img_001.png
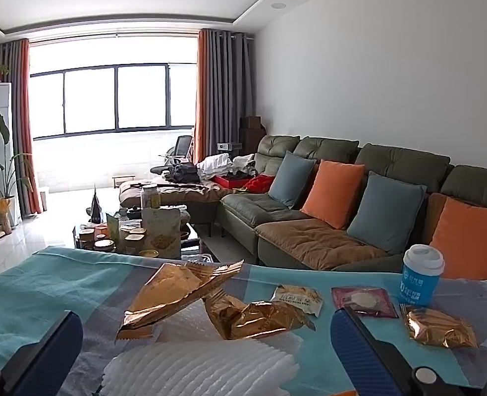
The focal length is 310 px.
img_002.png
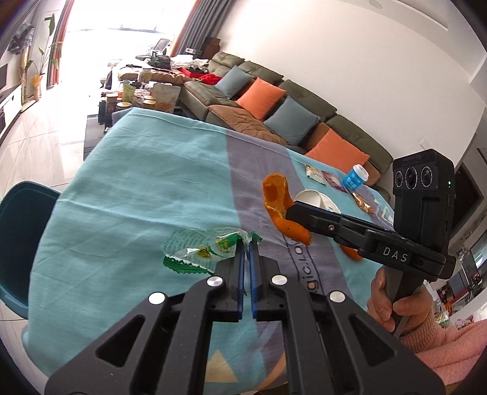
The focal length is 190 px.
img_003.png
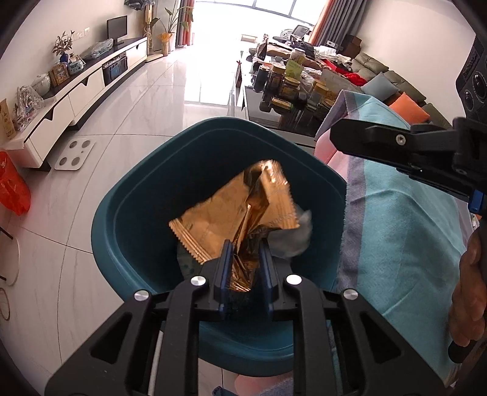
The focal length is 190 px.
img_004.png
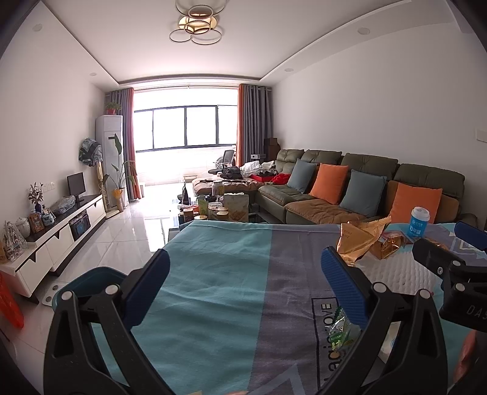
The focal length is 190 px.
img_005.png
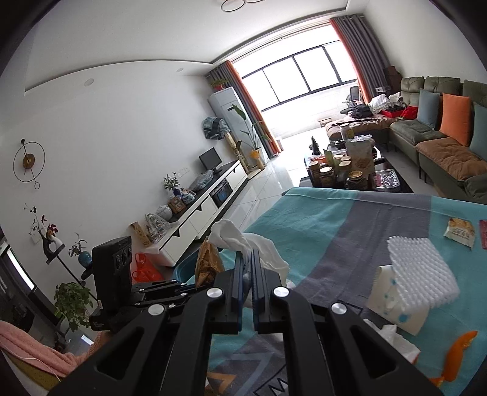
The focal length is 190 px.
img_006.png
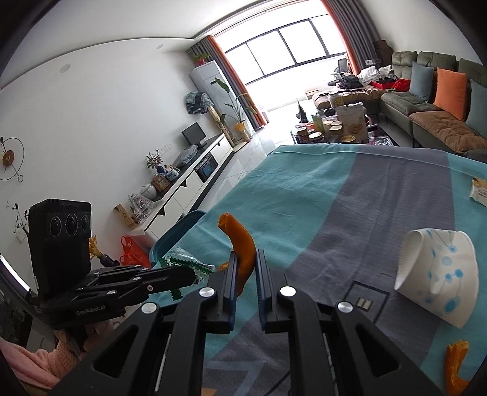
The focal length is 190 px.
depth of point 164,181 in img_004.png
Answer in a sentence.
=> In camera coordinates, point 164,181 in img_004.png has a depth of 4.56 metres.
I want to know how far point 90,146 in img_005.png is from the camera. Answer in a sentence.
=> Relative to the camera, point 90,146 in img_005.png sits at a depth of 1.39 metres.
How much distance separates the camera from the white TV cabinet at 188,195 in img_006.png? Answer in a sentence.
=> The white TV cabinet at 188,195 in img_006.png lies at roughly 1.99 metres from the camera.
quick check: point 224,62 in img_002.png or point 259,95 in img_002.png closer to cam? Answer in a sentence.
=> Of point 224,62 in img_002.png and point 259,95 in img_002.png, the one in front from the camera's view is point 259,95 in img_002.png.
